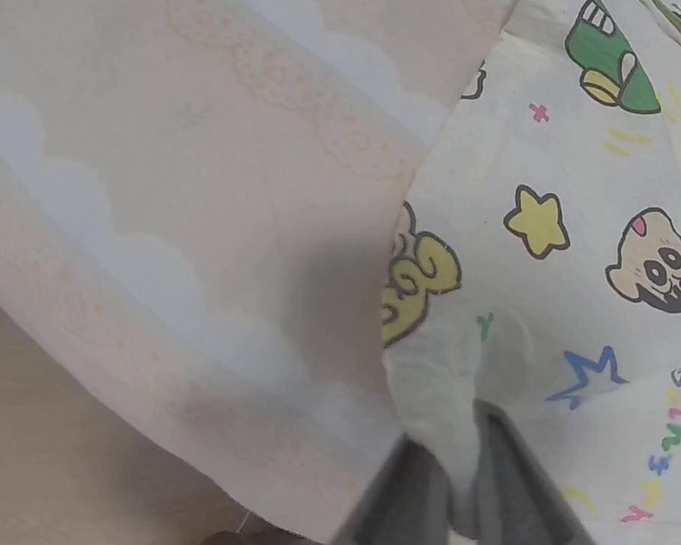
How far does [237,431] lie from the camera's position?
10.0 cm

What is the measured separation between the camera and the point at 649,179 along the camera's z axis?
10.8 centimetres

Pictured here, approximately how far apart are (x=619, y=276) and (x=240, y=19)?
0.459 feet

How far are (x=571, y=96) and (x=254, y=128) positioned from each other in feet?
0.342

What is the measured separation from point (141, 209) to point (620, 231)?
0.460 feet

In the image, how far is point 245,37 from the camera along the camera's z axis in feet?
0.330

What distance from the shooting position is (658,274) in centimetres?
10.4

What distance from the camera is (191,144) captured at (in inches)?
3.80

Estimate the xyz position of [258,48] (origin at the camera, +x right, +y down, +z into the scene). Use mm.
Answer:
(-26, -61, 101)

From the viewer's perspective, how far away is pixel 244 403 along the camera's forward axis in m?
0.098

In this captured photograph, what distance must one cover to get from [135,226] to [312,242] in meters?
0.044

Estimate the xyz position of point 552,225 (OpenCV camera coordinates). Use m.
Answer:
(0.059, -0.012, 0.098)

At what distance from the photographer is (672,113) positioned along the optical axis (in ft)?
0.368

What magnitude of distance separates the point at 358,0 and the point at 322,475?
14.0 cm

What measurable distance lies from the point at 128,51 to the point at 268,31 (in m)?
0.040

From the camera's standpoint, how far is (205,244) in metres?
0.096

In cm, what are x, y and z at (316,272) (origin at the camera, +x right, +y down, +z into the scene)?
(-0.6, 0.0, 9.7)

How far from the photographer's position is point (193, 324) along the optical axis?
0.313 feet
